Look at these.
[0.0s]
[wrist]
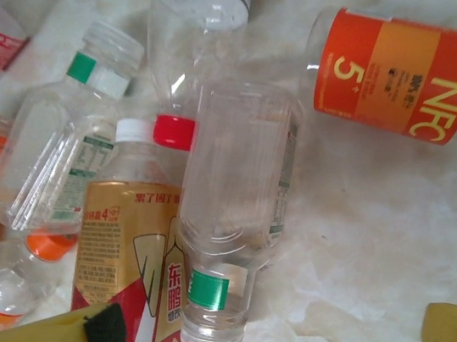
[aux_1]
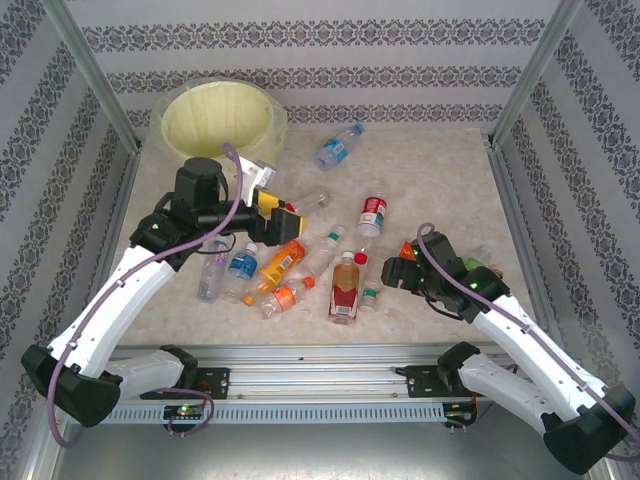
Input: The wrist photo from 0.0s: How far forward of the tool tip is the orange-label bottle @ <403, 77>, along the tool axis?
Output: Roughly 10.0 centimeters.
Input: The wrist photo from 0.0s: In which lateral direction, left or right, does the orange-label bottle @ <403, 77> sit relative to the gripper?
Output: The answer is right.
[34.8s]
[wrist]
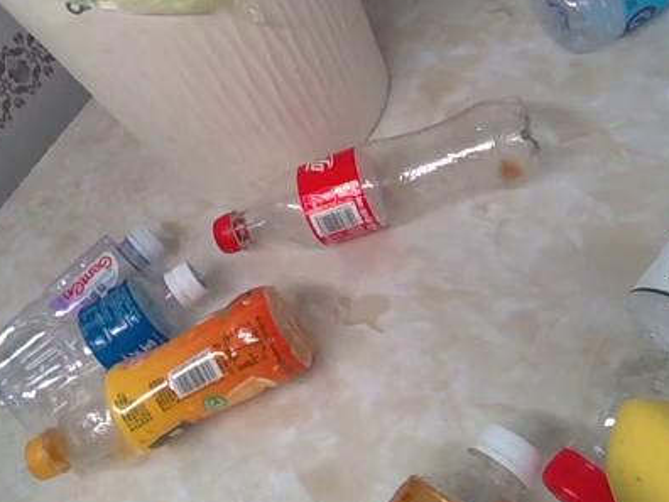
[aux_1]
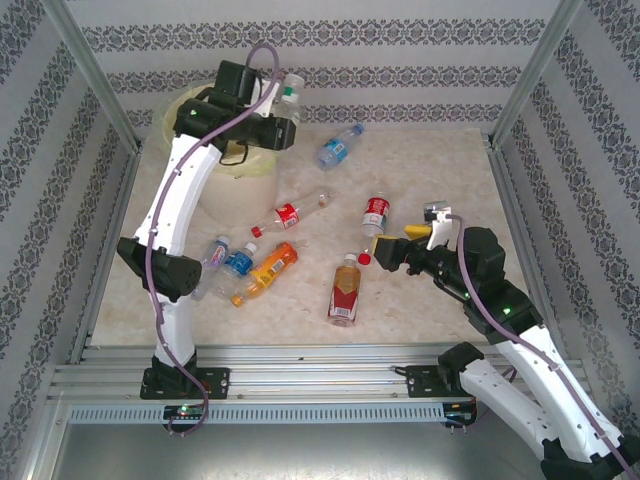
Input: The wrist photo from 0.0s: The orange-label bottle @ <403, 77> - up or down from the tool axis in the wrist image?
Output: Up in the wrist-cam view.
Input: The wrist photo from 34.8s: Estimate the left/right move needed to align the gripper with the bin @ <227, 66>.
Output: My estimate is 3.9 centimeters left.
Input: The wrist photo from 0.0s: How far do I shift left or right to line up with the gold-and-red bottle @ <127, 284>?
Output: Around 8.5 centimeters left.
